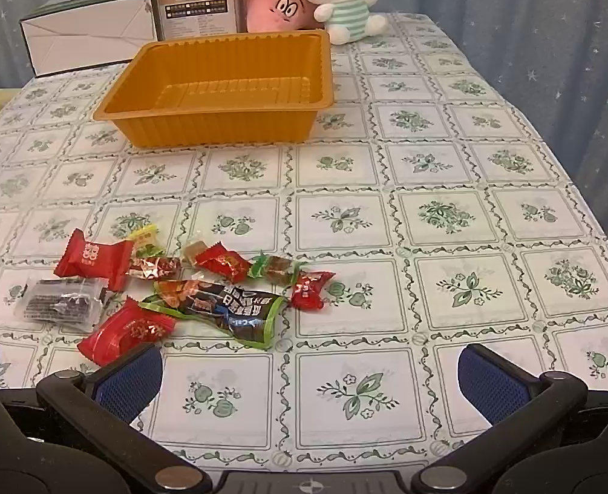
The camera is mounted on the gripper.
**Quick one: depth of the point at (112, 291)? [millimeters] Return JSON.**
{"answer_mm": 362}

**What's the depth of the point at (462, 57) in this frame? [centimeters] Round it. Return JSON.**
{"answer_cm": 67}

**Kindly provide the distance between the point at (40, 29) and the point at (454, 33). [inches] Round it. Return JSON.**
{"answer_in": 34}

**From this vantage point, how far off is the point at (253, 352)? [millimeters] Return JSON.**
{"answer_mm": 324}

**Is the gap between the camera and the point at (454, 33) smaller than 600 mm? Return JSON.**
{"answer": false}

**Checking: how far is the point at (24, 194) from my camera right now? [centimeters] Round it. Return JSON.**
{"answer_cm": 47}

